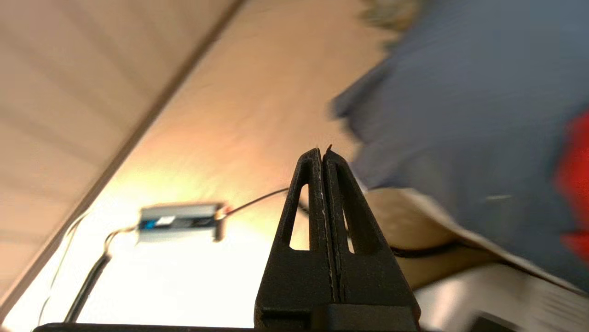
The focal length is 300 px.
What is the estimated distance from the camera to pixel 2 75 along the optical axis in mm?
611

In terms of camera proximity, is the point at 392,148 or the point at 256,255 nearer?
the point at 392,148

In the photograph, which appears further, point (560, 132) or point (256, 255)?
point (256, 255)

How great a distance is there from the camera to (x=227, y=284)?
81.1 cm

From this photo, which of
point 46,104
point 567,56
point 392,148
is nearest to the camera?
point 567,56

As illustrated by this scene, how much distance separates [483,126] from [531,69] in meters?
0.064

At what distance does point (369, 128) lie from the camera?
0.404 metres

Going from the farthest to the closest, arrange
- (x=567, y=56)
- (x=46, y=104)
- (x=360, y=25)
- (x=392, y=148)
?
(x=360, y=25)
(x=46, y=104)
(x=392, y=148)
(x=567, y=56)

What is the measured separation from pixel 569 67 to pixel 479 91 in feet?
0.245

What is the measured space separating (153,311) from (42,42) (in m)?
0.703

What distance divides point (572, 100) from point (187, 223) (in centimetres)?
82.0

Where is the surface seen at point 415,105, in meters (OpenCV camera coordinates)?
(0.135, -0.073, 0.335)

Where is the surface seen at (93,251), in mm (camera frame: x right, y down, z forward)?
(-608, 240, 890)

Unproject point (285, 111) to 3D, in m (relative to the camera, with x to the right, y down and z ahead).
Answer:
(-0.033, -0.192, 0.970)

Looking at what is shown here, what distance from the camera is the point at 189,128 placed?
986mm

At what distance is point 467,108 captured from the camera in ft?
1.011

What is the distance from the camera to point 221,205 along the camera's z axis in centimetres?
88.5

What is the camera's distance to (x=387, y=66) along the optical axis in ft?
1.128

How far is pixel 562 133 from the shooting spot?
28.2cm

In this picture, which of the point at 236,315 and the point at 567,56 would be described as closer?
the point at 567,56

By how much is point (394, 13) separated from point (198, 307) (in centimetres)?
110.9

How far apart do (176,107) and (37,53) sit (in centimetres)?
40.3

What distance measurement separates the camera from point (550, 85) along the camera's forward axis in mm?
279
